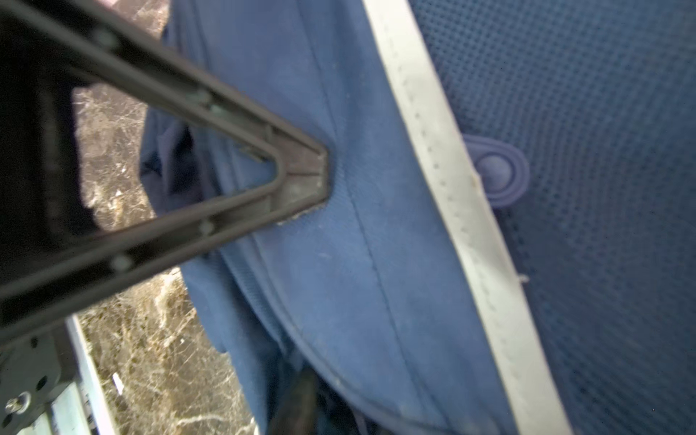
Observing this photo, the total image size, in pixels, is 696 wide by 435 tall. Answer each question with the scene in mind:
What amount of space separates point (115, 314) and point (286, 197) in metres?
0.219

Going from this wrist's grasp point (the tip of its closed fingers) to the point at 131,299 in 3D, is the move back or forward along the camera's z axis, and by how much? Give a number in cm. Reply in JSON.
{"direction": "forward", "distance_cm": 9.4}

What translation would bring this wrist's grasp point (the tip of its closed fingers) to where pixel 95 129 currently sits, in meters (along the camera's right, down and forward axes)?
(-0.258, -0.136, 0.158)

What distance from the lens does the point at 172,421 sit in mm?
157

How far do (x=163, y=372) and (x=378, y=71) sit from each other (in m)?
0.217

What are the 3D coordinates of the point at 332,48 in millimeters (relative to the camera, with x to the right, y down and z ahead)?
(-4, -45, 69)

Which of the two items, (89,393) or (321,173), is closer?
(321,173)

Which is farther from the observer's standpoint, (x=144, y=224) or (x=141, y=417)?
(x=141, y=417)

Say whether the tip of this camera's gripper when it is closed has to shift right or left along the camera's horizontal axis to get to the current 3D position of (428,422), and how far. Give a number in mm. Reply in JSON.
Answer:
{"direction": "right", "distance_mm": 22}

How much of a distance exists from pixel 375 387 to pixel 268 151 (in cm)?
6.5

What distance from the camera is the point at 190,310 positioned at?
173 mm

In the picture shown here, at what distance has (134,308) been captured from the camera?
18.6 cm

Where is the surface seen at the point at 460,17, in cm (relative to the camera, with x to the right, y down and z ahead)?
(2.8, -4.5, 5.9)

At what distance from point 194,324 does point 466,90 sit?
20.0 cm

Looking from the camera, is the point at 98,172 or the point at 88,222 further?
the point at 98,172

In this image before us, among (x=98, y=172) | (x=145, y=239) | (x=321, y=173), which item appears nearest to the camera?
(x=145, y=239)

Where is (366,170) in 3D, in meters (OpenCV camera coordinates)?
(0.006, -0.012, 0.066)

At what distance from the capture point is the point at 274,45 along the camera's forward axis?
0.077 m

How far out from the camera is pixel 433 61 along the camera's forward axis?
0.061 metres

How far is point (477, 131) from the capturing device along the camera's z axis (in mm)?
57

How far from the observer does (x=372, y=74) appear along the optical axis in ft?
0.204

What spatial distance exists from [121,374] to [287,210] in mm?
213

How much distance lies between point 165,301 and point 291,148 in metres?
0.183

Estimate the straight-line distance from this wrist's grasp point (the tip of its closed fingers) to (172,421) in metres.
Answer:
0.147

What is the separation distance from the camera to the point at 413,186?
6.1 cm

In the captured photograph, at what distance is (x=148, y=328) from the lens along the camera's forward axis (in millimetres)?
179

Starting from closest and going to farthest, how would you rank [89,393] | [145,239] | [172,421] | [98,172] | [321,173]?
[145,239]
[321,173]
[172,421]
[89,393]
[98,172]
